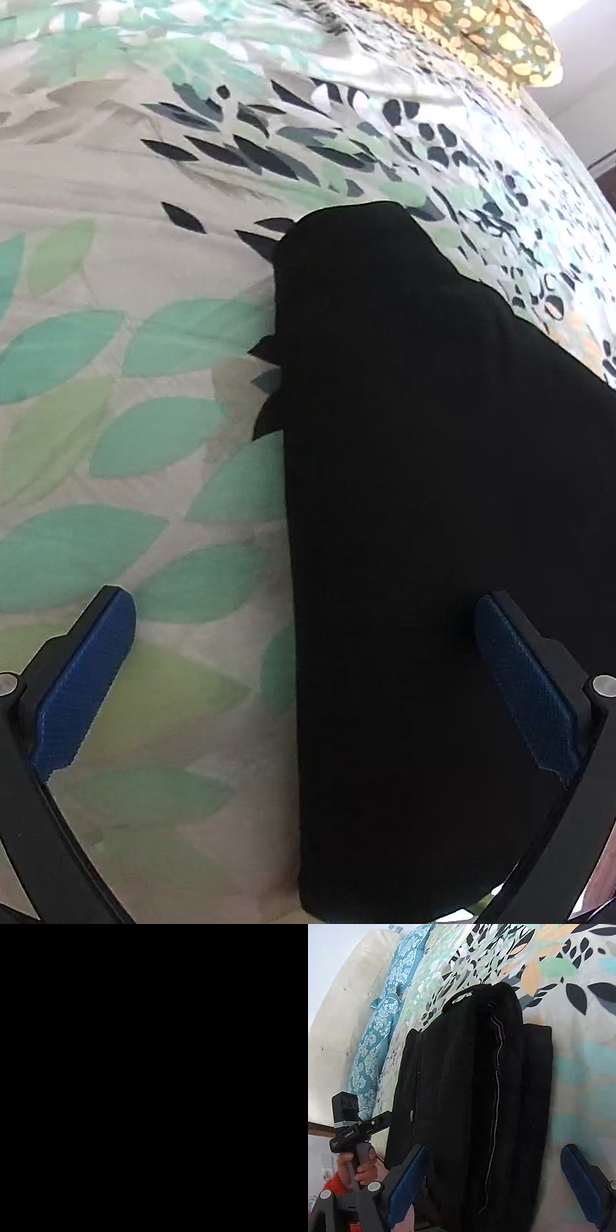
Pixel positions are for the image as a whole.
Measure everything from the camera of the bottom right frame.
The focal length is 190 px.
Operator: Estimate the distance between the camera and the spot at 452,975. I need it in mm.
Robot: 403 millimetres.
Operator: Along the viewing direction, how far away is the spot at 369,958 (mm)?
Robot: 1153 millimetres.
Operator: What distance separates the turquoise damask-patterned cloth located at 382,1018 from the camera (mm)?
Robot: 888 millimetres.
